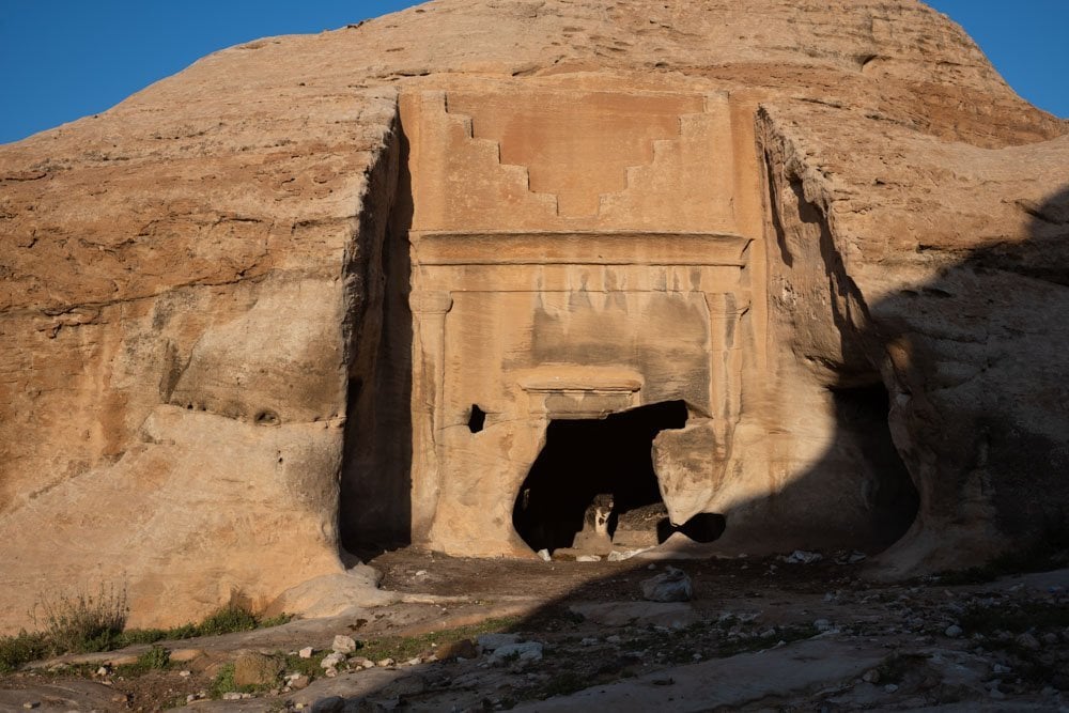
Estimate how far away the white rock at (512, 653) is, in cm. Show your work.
Edges: (490, 655), (542, 653)
True span ≈ 30.2 cm
Span in the image = √((542 - 490)² + (655 - 653)²) = 52 px
Focal length ≈ 1150 px
Depth = focal length · true span / span in the image = 1150 · 30.2 / 52 = 667.9 cm
